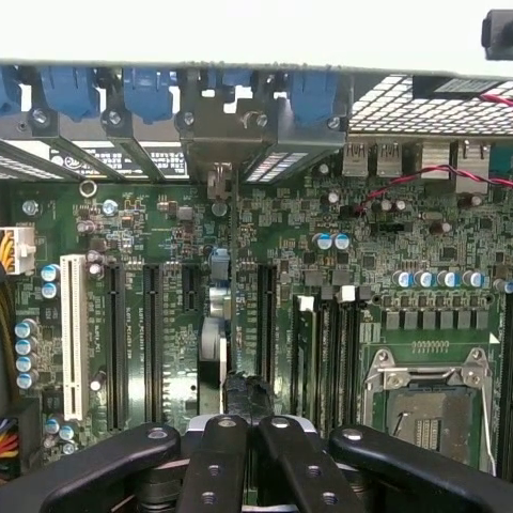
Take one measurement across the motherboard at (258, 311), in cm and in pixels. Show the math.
Physical span: about 27.7 cm
Edge pixels: (16, 305), (509, 318)
Span in the image = sqrt((509 - 16)^2 + (318 - 305)^2) = 493 px
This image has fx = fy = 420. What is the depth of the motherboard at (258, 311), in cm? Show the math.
Depth = focal length * physical span / span in the image = 420 * 27.7 / 493 = 23.6 cm
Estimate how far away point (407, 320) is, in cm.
23.3
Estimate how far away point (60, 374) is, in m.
0.229
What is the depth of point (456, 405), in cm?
24.1
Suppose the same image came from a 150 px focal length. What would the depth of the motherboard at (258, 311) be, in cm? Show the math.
Depth = focal length * physical span / span in the image = 150 * 27.7 / 493 = 8.4 cm
